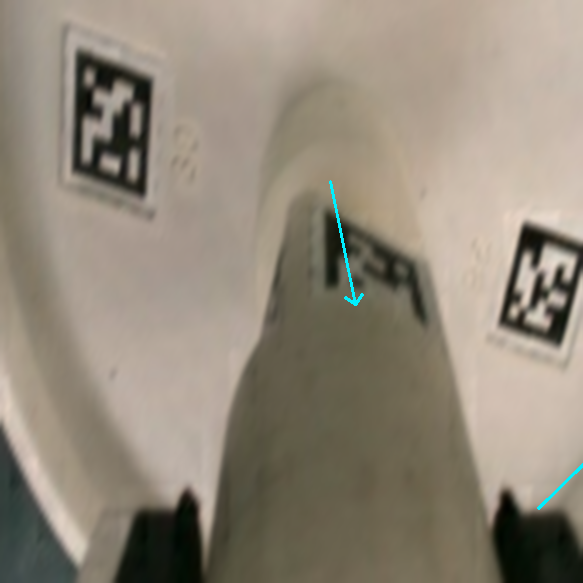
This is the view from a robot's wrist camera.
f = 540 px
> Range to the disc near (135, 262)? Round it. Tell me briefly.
Roughly 0.16 m from the viewpoint.
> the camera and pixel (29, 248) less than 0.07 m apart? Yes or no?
No
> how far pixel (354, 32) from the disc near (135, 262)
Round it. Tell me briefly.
About 0.07 m.
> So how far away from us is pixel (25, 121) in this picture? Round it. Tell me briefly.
Maybe 0.15 m.
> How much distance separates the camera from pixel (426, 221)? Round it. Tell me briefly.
Close to 0.15 m.
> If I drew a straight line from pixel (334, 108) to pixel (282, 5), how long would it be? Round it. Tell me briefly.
Looks like 0.02 m.
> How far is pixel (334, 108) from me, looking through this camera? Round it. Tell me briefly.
0.14 m from the camera.
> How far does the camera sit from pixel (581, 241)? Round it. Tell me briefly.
Approximately 0.15 m.
